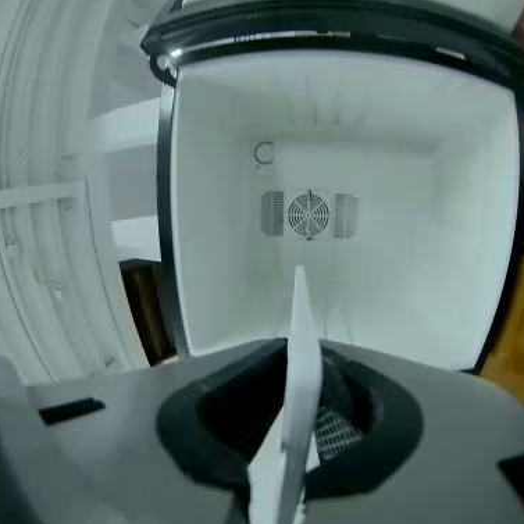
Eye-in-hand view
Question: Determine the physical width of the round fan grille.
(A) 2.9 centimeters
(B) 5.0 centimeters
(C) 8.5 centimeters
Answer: C

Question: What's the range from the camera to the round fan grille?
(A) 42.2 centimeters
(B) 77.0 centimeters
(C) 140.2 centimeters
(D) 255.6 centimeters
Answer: A

